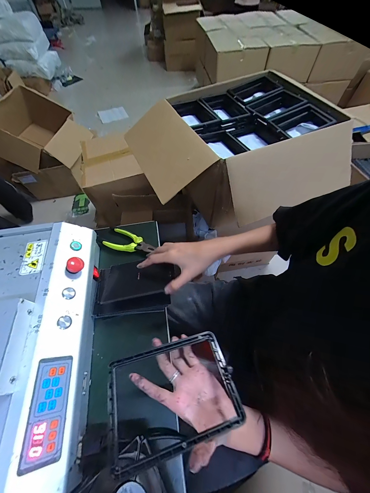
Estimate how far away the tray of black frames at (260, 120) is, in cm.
62.0
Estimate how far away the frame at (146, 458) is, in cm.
25.9
